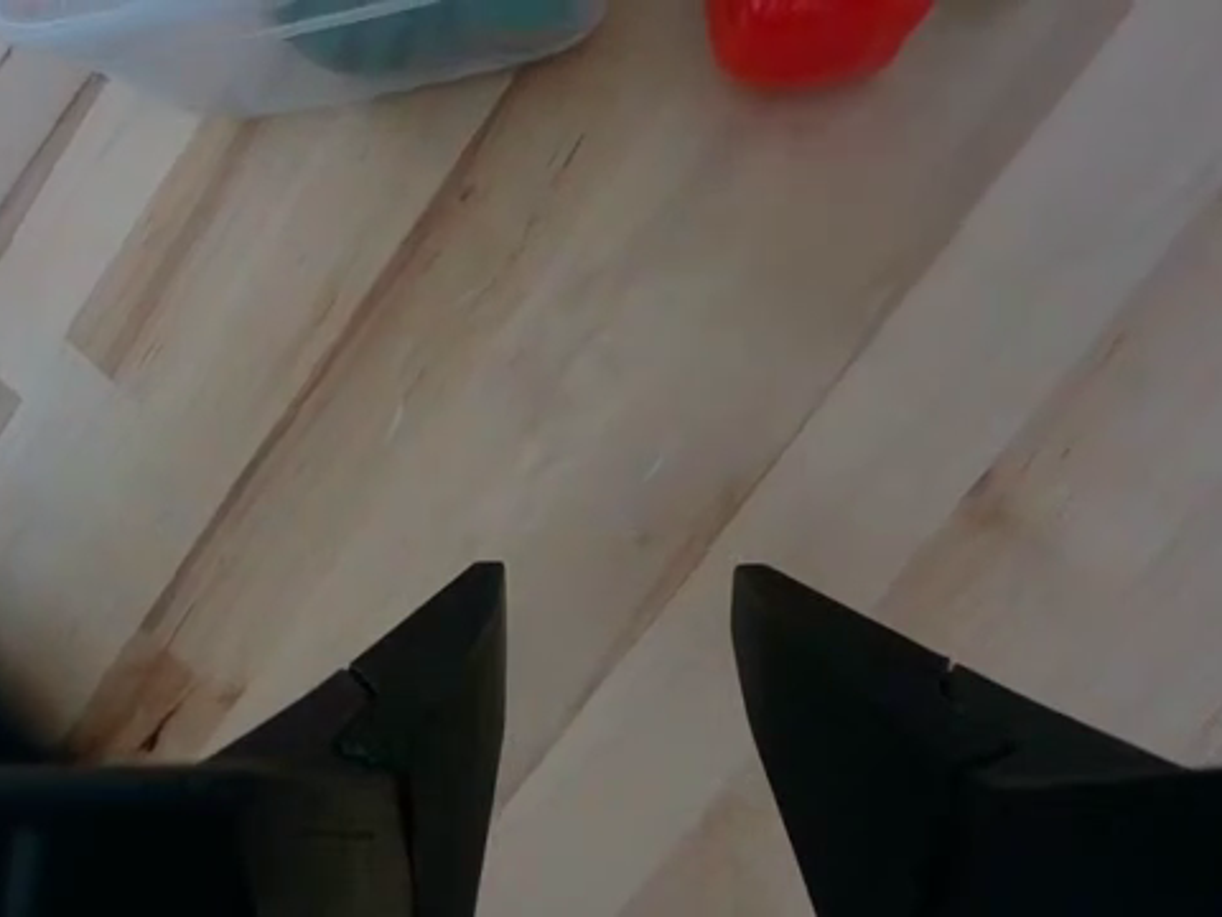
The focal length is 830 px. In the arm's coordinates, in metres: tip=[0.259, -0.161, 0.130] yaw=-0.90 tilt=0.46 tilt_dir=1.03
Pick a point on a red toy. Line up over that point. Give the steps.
Red toy: pixel (787, 42)
Where the gripper would land: (667, 565)
Error right in the picture ≈ 0.035 m
Error up in the picture ≈ 0.134 m
Picture right, in the arm's axes = (cos(yaw), sin(yaw)) = (cos(-0.90), sin(-0.90)) = (0.622, -0.783)
Picture up, in the arm's axes = (-sin(yaw), cos(yaw)) = (0.783, 0.622)
Move = error right · picture right + error up · picture up = 0.035 · (0.622, -0.783) + 0.134 · (0.783, 0.622) = (0.127, 0.056) m
Goal = tip + move = (0.259, -0.161) + (0.127, 0.056) = (0.386, -0.105) m
Length of the move = √(0.127² + 0.056²) = 0.139 m
Already lined up (within 0.02 m)? 0.139 ≥ 0.02, so no
